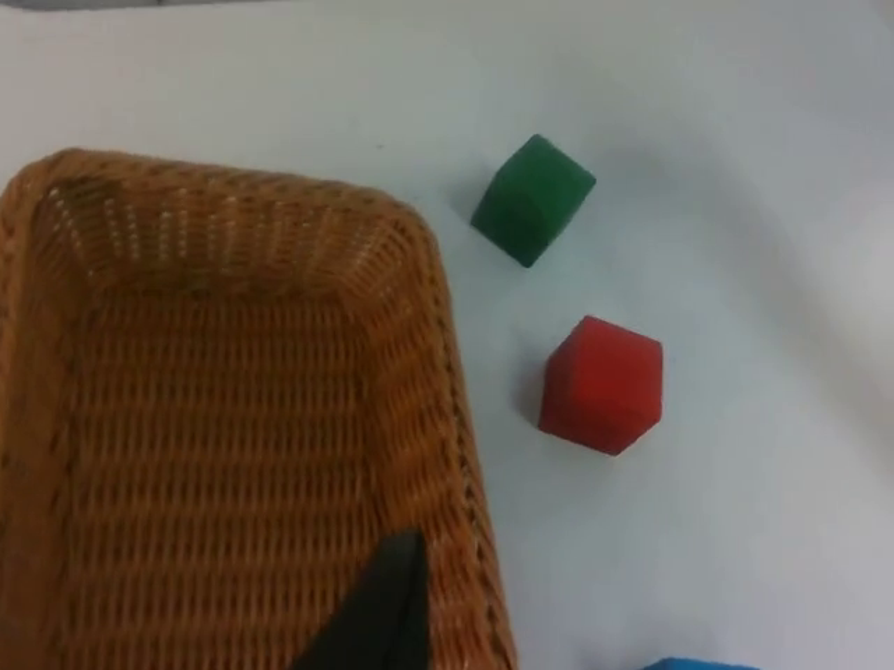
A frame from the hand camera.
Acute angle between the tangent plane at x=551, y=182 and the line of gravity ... 88°
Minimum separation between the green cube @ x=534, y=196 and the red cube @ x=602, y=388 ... 67 millimeters
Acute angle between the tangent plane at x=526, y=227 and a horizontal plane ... 90°
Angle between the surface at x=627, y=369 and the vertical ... 89°
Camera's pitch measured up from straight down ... 39°
